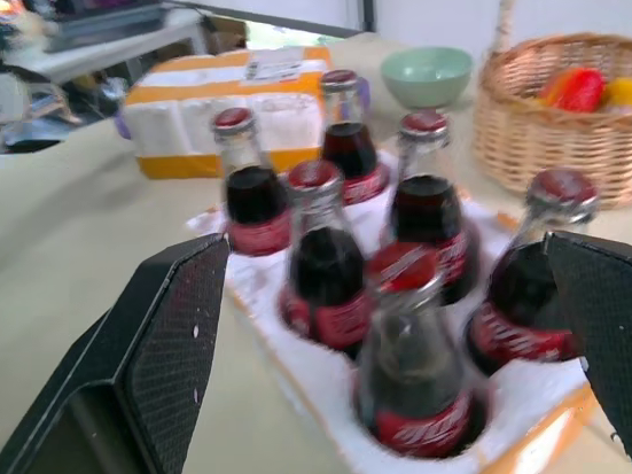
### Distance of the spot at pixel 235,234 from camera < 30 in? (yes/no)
Yes

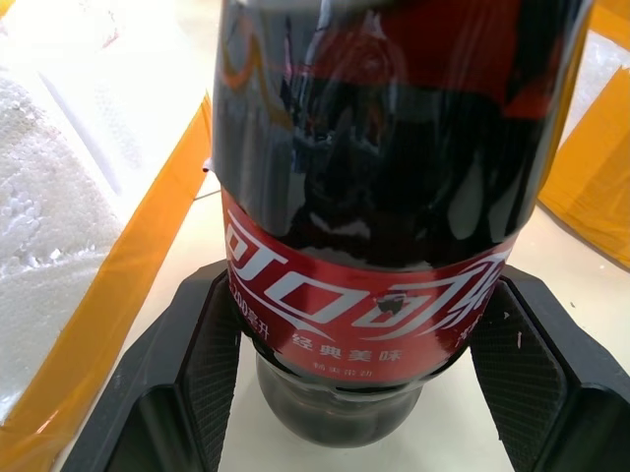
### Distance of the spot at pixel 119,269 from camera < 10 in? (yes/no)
Yes

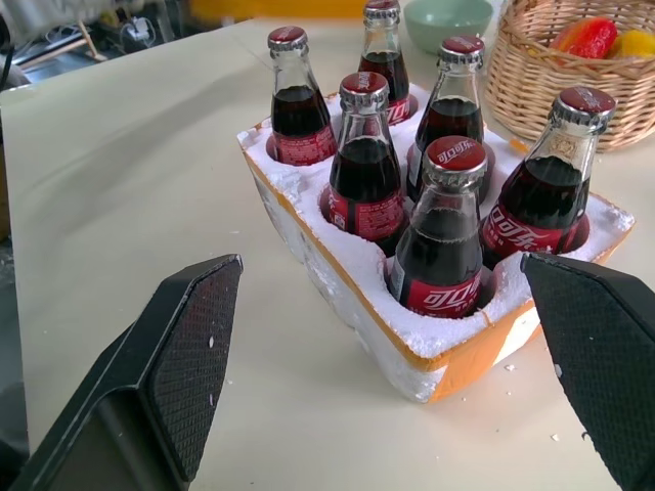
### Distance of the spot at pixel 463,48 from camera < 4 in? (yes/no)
No

